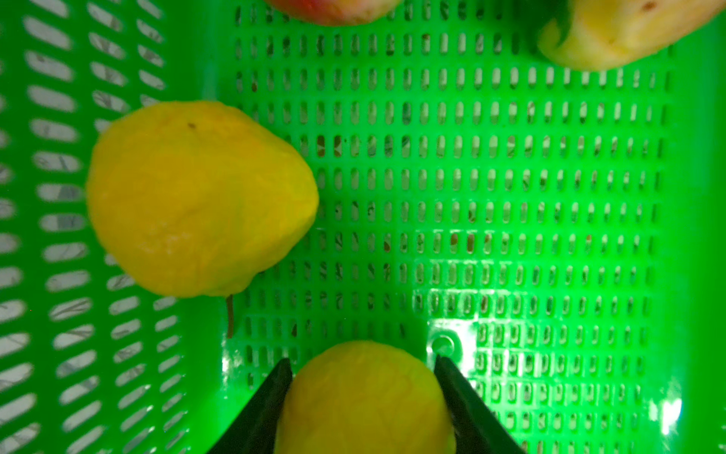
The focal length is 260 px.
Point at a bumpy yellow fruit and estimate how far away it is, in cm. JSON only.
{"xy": [364, 399], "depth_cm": 6.9}
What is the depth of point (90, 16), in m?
0.070
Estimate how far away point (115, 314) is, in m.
0.078
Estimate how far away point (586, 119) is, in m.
0.097
